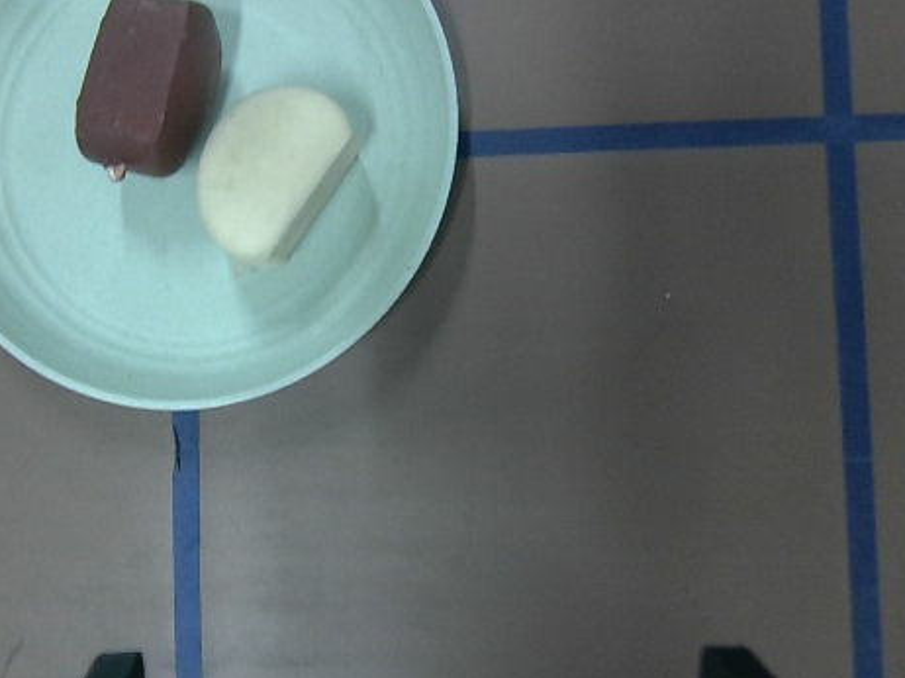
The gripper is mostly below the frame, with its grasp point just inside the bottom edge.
Operator: Is the cream-white oblong bun located at (277, 155) less than 5 inches from where the fingers end?
Robot: no
Operator: In a straight line, how far is the pale green plate located at (98, 279) from the fingertips? Answer in inches. No need to be exact.
Robot: ~9 inches
